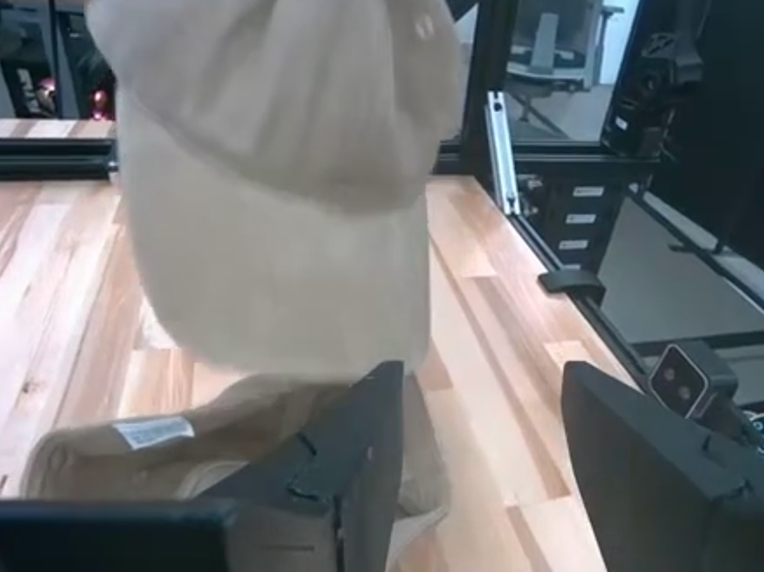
The gripper is, relative to the hat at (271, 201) in this image, on the right.
In this photo, the way the white label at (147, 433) must go, left or right, to reach the hat is right.
the on-screen vertical direction for getting the hat to the white label is down
